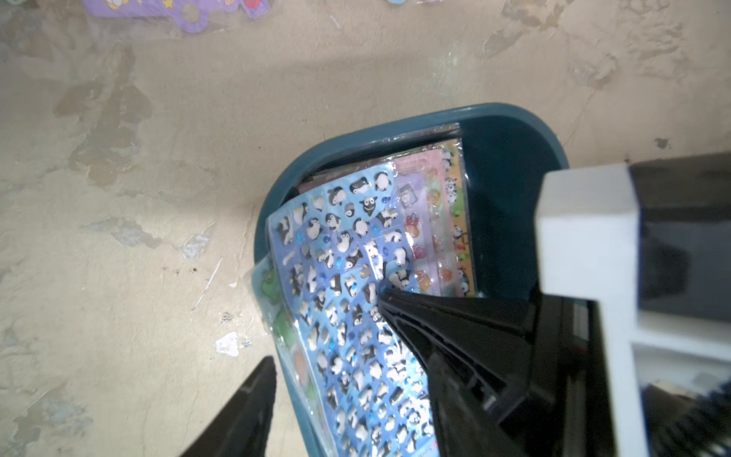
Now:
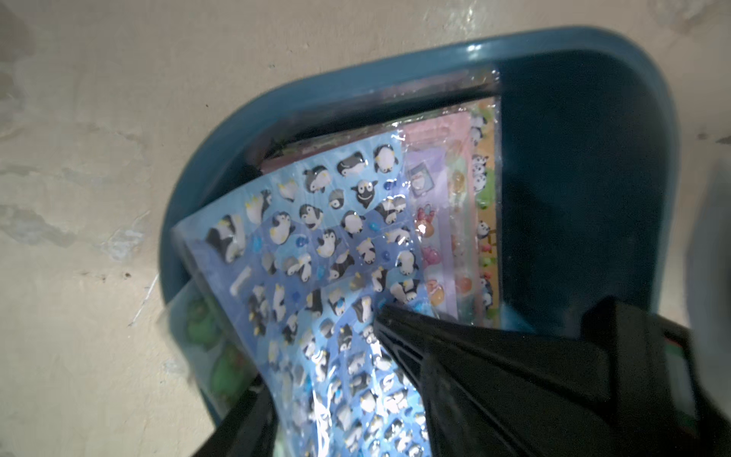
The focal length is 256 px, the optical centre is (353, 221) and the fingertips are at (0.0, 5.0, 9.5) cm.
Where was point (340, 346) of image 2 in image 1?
[354, 320]
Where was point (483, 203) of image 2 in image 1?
[456, 212]
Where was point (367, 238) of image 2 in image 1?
[371, 238]
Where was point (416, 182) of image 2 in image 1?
[404, 197]
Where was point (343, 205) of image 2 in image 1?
[354, 214]
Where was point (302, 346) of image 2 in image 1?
[328, 314]
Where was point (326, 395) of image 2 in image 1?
[345, 357]
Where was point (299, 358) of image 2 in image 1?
[325, 322]
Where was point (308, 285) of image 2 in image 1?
[332, 270]
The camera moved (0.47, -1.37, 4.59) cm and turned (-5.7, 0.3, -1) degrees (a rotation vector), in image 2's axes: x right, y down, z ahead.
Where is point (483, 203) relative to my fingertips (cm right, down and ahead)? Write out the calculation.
In image 1: (456, 212)
Lens distortion: small
Corrected for the turn = (456, 212) rotated by (5.7, -0.3, 1) degrees = (456, 188)
Shift in x = 456 - 483 = -27 px
Pixels from centre = 456 - 353 = 103 px
Depth = (focal length × move right - pixels from centre × move ahead) / shift = (256 × 0.47 - 103 × 4.59) / (-27) = (120.32 - 472.77) / (-27) = -352.45 / (-27) = 13.1 cm
Right of the camera = (x - centre x) × depth / focal length = (483 - 353) × 13.1 / 256 = 6.7 cm
Down from the camera = (y - centre y) × depth / focal length = (203 - 221) × 13.1 / 256 = -0.9 cm
Offset = (right, down, depth) - fingertips = (6.7, -0.9, 13.1) - (0.0, 5.0, 9.5) = (6.7, -5.9, 3.6) cm
Between the fingers? no
